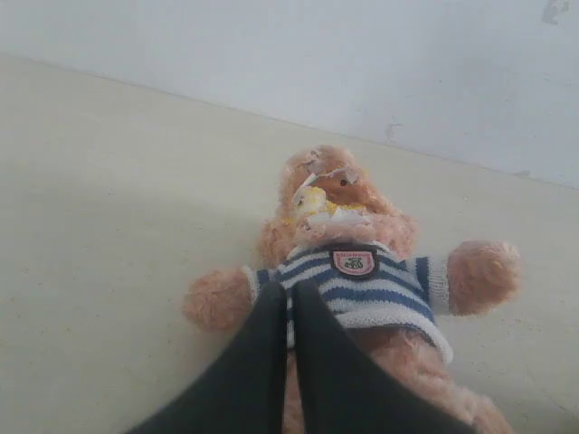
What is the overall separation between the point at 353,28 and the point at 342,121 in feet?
0.410

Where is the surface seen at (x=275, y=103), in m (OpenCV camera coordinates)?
(-0.017, -0.130, 0.617)

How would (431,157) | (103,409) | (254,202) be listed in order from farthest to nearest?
1. (431,157)
2. (254,202)
3. (103,409)

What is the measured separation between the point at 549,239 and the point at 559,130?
0.545 ft

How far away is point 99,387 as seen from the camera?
281 millimetres

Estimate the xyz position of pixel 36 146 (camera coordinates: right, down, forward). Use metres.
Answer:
(-0.260, -0.053, 0.466)

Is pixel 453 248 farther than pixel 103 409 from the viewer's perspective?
Yes

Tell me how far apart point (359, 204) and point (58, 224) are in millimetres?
255

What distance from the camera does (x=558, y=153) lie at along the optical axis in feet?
2.001

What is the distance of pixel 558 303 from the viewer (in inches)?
16.76

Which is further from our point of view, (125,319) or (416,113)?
(416,113)

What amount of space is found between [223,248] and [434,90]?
1.176 feet

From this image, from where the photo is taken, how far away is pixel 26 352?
11.37 inches

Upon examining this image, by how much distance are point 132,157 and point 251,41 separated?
217mm

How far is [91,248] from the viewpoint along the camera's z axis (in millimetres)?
370

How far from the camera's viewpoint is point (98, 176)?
44.6 centimetres

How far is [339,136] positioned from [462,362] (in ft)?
1.167

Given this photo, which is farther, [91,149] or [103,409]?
[91,149]

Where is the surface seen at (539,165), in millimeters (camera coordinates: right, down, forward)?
(350, -43, 625)

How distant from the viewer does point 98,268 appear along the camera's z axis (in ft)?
1.161

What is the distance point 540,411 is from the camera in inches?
12.92

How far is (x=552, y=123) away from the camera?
0.588 metres

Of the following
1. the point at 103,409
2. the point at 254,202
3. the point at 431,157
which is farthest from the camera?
the point at 431,157
